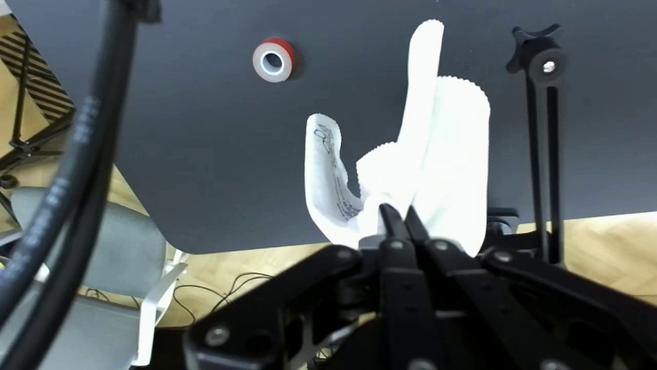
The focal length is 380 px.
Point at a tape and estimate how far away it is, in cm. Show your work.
Location: (262, 57)
Edge pixels: (259, 75), (289, 45)
Size in pixels = sqrt((289 - 259)^2 + (75 - 45)^2) = 42 px
True size ≈ 5.7 cm
Depth = focal length * true size / size in pixels = 380 * 5.7 / 42 = 51.6 cm
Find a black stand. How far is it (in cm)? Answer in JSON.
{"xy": [553, 149], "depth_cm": 31.3}
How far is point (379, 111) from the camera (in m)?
0.545
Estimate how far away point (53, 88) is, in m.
1.422
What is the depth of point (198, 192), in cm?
68.6
